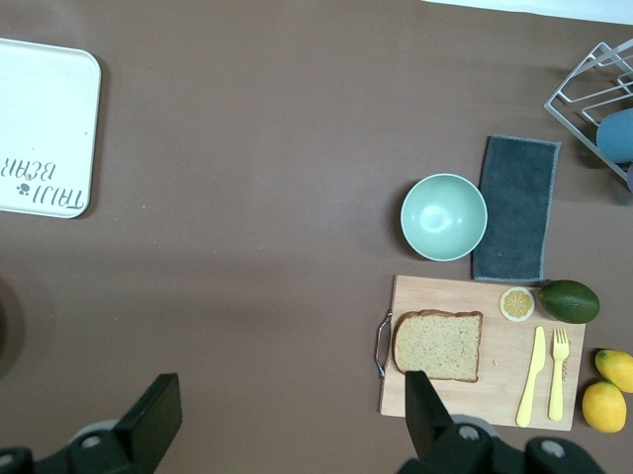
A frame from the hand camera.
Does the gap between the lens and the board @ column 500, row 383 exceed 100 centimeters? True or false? False
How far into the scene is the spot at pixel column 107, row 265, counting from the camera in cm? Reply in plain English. The spot at pixel column 107, row 265 has a depth from the camera of 62.0 centimeters.
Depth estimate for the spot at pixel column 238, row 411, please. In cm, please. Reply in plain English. Looking through the camera, the spot at pixel column 238, row 411 is about 63.7 centimeters away.
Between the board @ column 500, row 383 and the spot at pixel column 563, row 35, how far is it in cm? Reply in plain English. Measured point to point, the spot at pixel column 563, row 35 and the board @ column 500, row 383 are 58.7 centimeters apart.
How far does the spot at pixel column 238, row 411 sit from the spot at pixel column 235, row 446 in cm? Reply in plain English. The distance separating the spot at pixel column 235, row 446 and the spot at pixel column 238, row 411 is roughly 6.2 centimeters.
